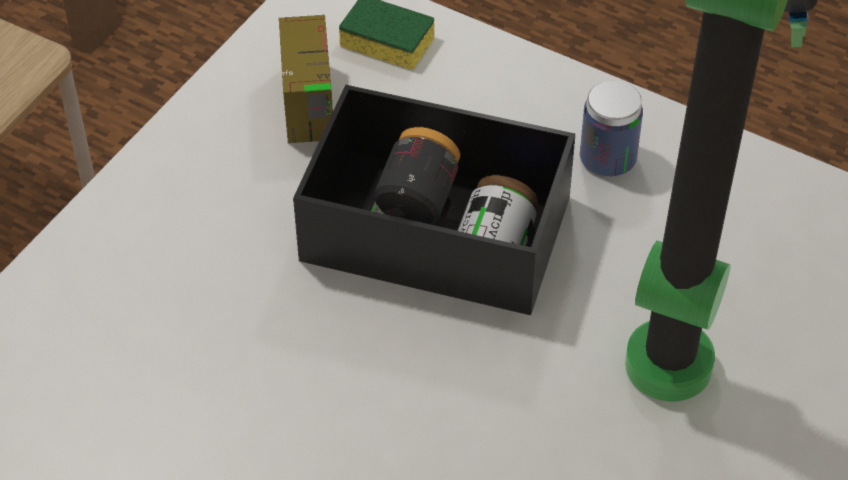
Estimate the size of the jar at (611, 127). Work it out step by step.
Actual size ≈ 12.4 cm
Endpoints: (607, 175), (616, 81)
Size in the image = sqrt((616 - 607)^2 + (175 - 81)^2) = 94 px
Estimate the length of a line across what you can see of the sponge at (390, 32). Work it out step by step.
Actual size ≈ 12.2 cm
Endpoints: (345, 18), (428, 45)
Size in the image = sqrt((428 - 345)^2 + (45 - 18)^2) = 87 px
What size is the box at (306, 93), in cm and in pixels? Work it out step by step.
Actual size ≈ 17.0 cm
Endpoints: (302, 16), (310, 141)
Size in the image = sqrt((310 - 302)^2 + (141 - 16)^2) = 125 px
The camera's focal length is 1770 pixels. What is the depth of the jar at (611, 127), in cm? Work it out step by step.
Distance = focal length * actual size / size in the image = 1770 * 12.4 / 94 = 233.5 cm
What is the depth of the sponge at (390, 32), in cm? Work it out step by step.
Distance = focal length * actual size / size in the image = 1770 * 12.2 / 87 = 248.2 cm
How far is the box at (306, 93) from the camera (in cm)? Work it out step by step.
Distance = focal length * actual size / size in the image = 1770 * 17.0 / 125 = 240.7 cm
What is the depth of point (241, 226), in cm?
224.9
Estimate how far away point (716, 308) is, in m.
1.985
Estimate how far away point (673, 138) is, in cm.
234.4
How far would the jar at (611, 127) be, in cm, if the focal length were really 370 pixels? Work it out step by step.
Distance = focal length * actual size / size in the image = 370 * 12.4 / 94 = 48.8 cm
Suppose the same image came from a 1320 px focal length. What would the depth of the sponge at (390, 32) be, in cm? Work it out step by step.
Distance = focal length * actual size / size in the image = 1320 * 12.2 / 87 = 185.1 cm
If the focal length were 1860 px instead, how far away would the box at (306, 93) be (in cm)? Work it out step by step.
Distance = focal length * actual size / size in the image = 1860 * 17.0 / 125 = 253.0 cm
